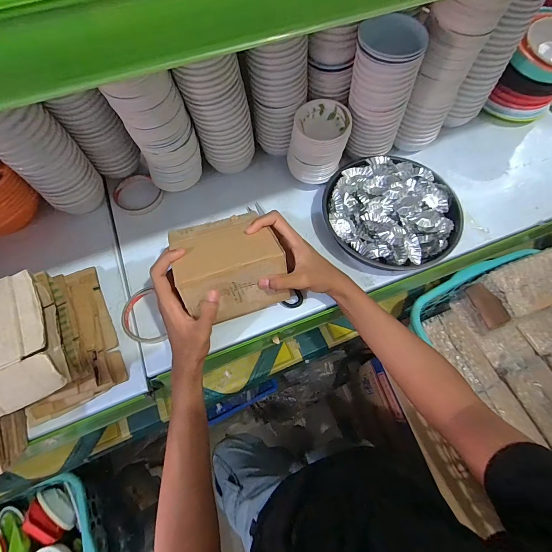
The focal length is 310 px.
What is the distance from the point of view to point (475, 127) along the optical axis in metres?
0.609

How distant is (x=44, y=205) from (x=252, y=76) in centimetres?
39.7

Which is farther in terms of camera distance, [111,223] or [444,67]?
[111,223]

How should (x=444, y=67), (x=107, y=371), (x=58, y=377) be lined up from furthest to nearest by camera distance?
(x=444, y=67)
(x=107, y=371)
(x=58, y=377)

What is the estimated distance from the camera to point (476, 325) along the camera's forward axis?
571 mm

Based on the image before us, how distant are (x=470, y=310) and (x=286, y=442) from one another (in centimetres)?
102.8

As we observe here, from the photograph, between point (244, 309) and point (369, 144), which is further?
point (369, 144)

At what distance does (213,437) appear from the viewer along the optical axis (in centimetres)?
125.6

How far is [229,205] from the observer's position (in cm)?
55.9

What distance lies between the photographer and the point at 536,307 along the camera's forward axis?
490 mm

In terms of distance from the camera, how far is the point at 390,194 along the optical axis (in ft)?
1.611

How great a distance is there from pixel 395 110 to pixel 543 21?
338 mm

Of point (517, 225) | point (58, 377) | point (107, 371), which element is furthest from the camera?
point (517, 225)

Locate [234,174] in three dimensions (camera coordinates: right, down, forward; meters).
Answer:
(-0.076, -0.186, 0.568)

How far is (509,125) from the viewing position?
0.613 metres

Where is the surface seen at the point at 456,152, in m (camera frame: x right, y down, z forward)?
(0.346, -0.237, 0.593)

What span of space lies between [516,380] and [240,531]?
59.1cm

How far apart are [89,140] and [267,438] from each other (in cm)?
130.2

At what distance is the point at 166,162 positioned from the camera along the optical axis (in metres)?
0.491

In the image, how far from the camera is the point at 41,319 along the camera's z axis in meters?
0.331

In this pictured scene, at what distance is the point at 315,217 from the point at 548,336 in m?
0.473

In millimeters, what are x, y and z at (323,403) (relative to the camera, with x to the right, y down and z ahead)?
(211, 570, 1376)

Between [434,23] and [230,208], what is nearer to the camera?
[434,23]
